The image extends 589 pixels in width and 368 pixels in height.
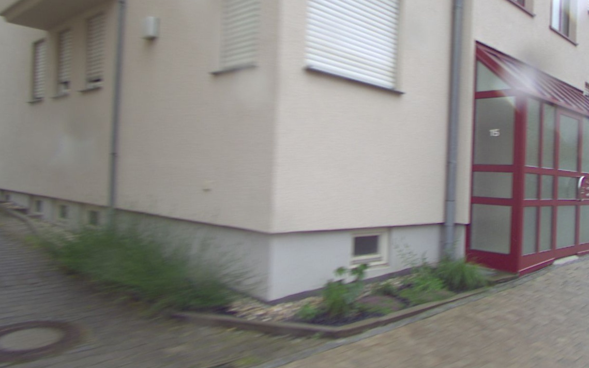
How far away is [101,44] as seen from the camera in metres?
7.75

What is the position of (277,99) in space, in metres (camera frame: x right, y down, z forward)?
(-0.15, -0.75, 4.71)

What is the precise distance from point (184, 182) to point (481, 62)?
4241 millimetres

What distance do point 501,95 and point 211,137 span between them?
3.81 metres

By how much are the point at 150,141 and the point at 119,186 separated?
39.2 inches

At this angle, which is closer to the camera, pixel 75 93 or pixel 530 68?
pixel 530 68

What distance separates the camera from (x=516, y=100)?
6.31 m

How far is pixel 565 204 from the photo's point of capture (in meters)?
7.32

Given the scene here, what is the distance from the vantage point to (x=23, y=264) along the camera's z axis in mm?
6184

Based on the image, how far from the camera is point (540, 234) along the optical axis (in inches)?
261

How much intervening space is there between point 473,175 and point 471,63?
1.43m

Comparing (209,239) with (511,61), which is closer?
(209,239)

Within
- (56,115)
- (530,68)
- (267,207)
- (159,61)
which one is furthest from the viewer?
(56,115)

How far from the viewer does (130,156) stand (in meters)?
6.86

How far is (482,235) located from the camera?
6.67 meters

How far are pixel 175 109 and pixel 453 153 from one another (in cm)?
356

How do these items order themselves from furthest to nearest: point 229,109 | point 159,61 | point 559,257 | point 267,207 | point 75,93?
1. point 75,93
2. point 559,257
3. point 159,61
4. point 229,109
5. point 267,207

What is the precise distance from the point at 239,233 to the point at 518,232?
139 inches

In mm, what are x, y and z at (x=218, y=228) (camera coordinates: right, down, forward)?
(-789, 446, 5441)

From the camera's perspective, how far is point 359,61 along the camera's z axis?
221 inches

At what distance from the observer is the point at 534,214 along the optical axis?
655 cm

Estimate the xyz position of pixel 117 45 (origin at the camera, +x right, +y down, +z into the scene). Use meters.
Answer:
(-2.38, -1.79, 7.01)

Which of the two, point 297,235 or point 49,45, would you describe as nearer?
point 297,235
